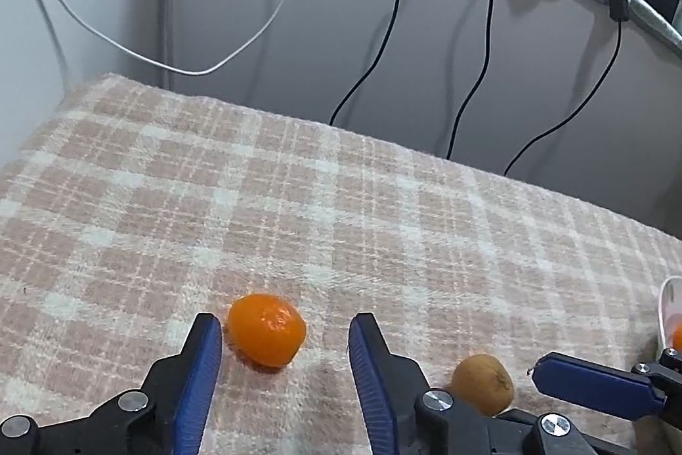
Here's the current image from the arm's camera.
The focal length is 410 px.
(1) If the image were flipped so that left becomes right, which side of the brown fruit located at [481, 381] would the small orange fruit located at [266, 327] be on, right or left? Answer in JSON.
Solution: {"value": "right"}
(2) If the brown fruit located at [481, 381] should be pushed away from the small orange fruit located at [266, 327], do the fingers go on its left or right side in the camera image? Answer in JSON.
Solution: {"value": "left"}
